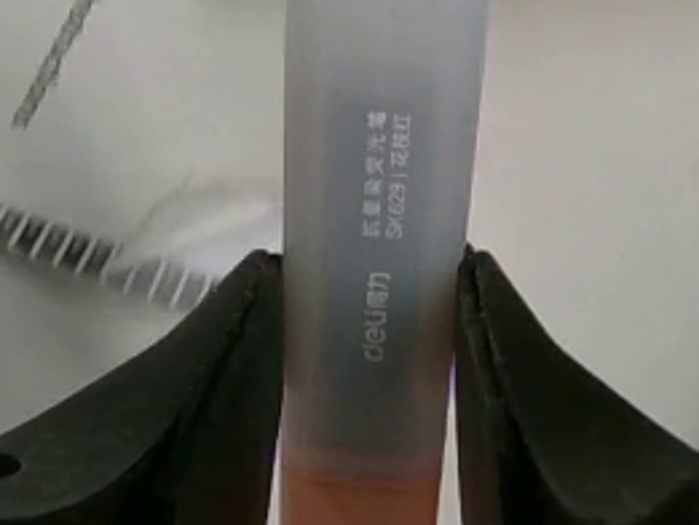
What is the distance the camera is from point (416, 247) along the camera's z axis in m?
0.128

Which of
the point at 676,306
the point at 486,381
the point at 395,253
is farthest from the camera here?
the point at 676,306

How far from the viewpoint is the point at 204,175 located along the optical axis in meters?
0.365

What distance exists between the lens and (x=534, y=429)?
8.6 cm

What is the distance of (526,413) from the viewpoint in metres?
0.089

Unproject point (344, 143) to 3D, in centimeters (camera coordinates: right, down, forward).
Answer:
(-0.1, -1.4, 12.3)

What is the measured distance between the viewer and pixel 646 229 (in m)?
0.419

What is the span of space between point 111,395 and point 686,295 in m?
0.365

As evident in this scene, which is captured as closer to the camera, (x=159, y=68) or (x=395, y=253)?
(x=395, y=253)

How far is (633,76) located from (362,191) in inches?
12.47

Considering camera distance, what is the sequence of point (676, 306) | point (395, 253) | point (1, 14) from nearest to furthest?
point (395, 253) < point (1, 14) < point (676, 306)

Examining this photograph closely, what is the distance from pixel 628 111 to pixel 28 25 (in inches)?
9.03

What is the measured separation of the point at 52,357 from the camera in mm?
378

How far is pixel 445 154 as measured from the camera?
0.123m

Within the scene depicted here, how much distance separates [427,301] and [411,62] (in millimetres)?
31

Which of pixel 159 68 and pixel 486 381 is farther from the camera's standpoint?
pixel 159 68

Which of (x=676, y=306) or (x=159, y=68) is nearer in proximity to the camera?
(x=159, y=68)

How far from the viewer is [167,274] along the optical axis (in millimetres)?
338

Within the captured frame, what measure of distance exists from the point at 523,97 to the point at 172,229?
0.495 ft

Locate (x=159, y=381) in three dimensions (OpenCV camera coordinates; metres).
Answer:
(-0.017, 0.011, 0.098)

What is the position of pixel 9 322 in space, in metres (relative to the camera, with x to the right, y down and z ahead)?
(-0.117, 0.020, 0.374)

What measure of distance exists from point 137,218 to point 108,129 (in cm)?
3.5

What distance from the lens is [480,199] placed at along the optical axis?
0.405m
